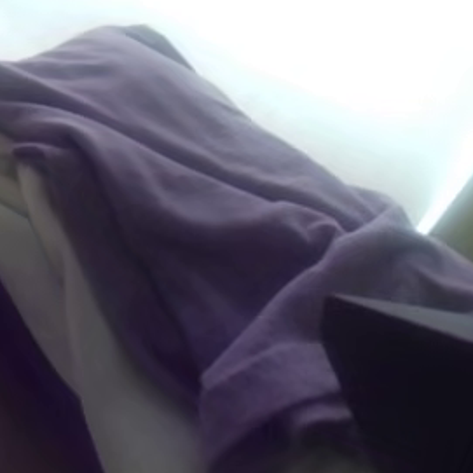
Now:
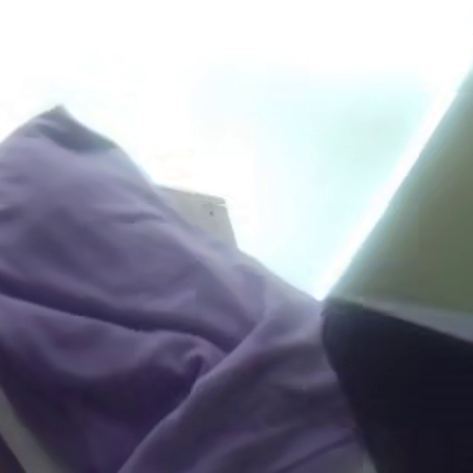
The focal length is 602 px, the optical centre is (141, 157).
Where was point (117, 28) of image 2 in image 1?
hidden
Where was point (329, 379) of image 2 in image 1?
[456, 286]
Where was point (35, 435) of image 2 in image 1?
[101, 302]
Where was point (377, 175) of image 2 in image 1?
hidden
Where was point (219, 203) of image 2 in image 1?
hidden
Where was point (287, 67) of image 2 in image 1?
[306, 132]
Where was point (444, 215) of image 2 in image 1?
hidden
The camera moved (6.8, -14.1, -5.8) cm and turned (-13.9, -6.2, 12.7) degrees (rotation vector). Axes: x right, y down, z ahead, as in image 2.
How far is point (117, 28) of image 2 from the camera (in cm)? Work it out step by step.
In image 1: hidden, so can't triangulate
Estimated depth ~ 67.8 cm
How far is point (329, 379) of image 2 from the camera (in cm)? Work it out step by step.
In image 1: (456, 286)
Lens distortion: too large to triangulate
Estimated depth ~ 26.9 cm
